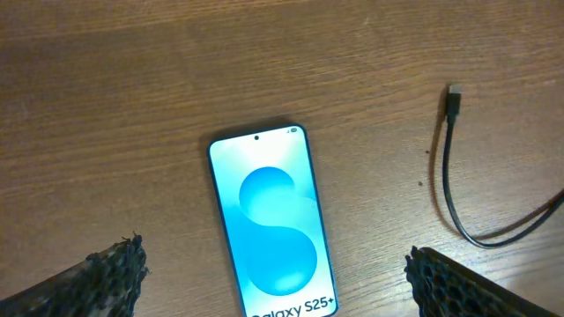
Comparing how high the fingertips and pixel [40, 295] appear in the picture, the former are higher.
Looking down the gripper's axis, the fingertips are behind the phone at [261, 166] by 12.3 cm.
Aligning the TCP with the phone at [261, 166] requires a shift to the left.
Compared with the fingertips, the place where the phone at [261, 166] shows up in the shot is higher.
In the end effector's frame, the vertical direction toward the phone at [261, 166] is down.
